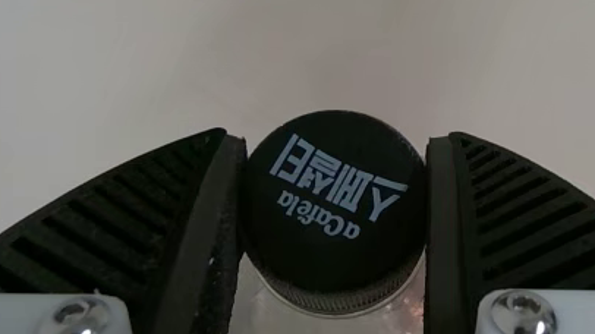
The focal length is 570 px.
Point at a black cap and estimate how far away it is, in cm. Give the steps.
Position in the image: (333, 219)
Edge pixels: (333, 112), (333, 312)
Size in the image = 312 - 112 = 200 px
True size ≈ 4.1 cm
Depth = focal length · true size / size in the image = 570 · 4.1 / 200 = 11.7 cm
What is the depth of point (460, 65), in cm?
36.9
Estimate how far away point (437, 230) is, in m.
0.096
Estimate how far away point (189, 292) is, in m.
0.081
